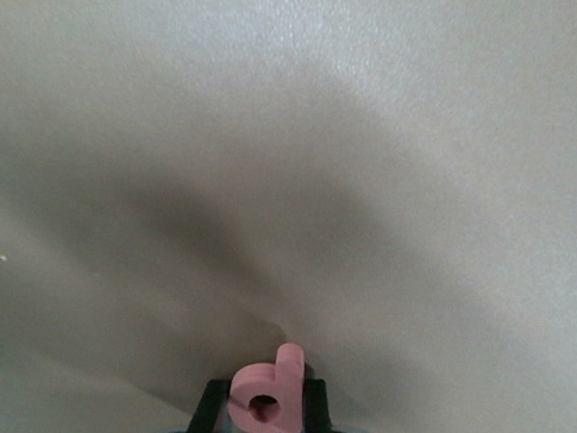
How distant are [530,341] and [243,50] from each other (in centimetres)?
13.3

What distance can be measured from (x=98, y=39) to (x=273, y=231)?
2.78 inches

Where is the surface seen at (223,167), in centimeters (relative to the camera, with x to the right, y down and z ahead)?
(-1.9, -1.4, 13.4)

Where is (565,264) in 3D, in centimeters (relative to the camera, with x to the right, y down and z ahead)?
(9.0, 1.6, 14.8)

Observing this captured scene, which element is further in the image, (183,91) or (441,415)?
(441,415)

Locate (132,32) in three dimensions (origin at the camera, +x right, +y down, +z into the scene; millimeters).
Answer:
(-41, -49, 124)

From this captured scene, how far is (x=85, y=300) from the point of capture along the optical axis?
0.142 meters

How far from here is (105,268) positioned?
0.459 feet

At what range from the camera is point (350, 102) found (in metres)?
0.131

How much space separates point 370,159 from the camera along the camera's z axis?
0.136 m

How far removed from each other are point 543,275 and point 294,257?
82 mm

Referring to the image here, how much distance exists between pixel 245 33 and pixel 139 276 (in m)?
0.077

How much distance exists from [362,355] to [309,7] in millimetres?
107

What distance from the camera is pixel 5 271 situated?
0.138m

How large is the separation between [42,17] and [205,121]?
4.9 cm

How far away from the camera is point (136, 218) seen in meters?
0.136

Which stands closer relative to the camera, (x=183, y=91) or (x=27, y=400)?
(x=183, y=91)

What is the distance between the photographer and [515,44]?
13.0cm

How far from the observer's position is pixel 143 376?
15.0 centimetres

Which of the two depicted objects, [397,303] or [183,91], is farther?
[397,303]

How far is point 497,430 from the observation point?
16.4cm
